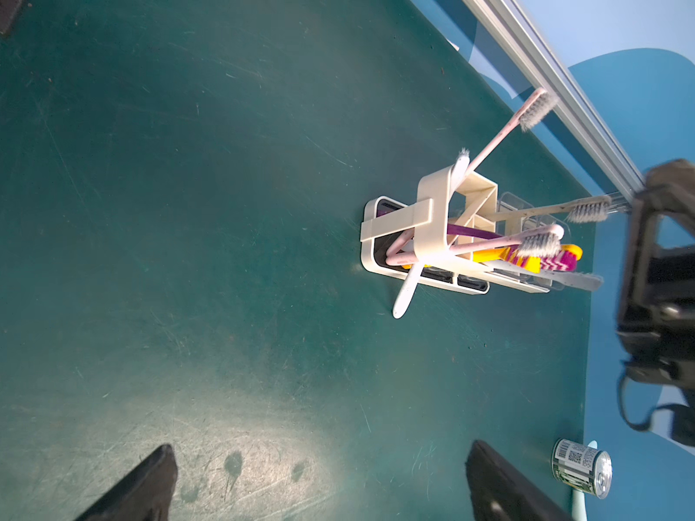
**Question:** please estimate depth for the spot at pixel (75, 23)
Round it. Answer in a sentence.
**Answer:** The range from the camera to the spot at pixel (75, 23) is 0.20 m.

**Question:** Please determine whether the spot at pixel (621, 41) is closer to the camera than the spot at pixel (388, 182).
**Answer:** no

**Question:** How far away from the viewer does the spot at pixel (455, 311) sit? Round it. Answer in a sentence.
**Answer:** In this image, the depth of the spot at pixel (455, 311) is roughly 0.43 m.

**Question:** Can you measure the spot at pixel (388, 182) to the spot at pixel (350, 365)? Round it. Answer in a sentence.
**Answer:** The real-world distance between the spot at pixel (388, 182) and the spot at pixel (350, 365) is approximately 0.21 m.

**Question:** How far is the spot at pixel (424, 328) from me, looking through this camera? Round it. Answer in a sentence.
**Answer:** Seen from the camera, the spot at pixel (424, 328) lies at a depth of 0.39 m.

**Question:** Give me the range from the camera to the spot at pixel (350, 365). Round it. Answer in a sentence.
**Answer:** The z-distance from the camera to the spot at pixel (350, 365) is 0.32 m.

